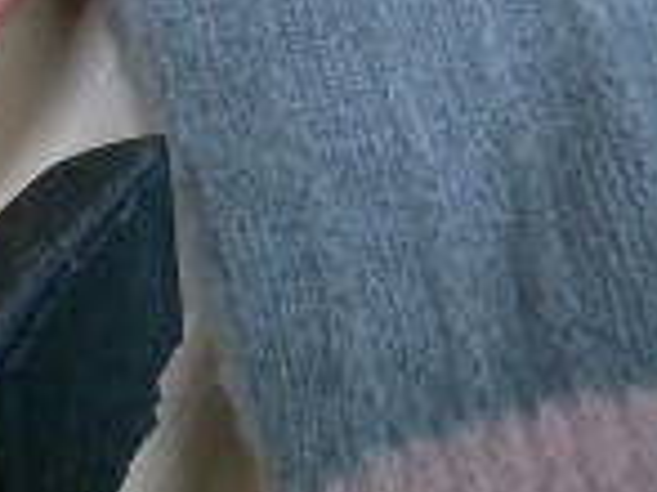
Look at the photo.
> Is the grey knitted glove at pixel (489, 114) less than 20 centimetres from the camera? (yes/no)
yes
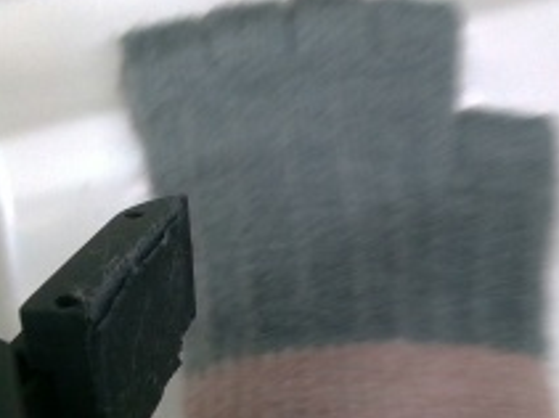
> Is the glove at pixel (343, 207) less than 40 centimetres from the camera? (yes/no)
yes
